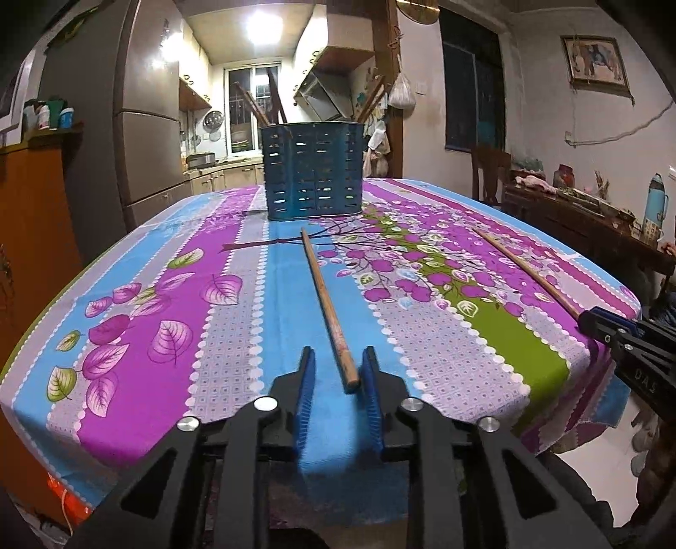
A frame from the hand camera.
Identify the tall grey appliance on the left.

a fridge

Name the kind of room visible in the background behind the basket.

a kitchen

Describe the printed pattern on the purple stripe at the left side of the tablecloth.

leaves

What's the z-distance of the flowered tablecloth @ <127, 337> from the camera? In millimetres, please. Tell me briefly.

The z-distance from the camera to the flowered tablecloth @ <127, 337> is 145 mm.

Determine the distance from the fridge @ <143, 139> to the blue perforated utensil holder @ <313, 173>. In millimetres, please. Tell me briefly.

The distance from the fridge @ <143, 139> to the blue perforated utensil holder @ <313, 173> is 882 mm.

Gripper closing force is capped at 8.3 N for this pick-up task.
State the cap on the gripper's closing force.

8.3 N

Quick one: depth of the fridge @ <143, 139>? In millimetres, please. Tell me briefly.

The camera is separated from the fridge @ <143, 139> by 668 mm.

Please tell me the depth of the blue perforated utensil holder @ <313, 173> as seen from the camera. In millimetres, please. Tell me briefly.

The blue perforated utensil holder @ <313, 173> is at a depth of 339 mm.

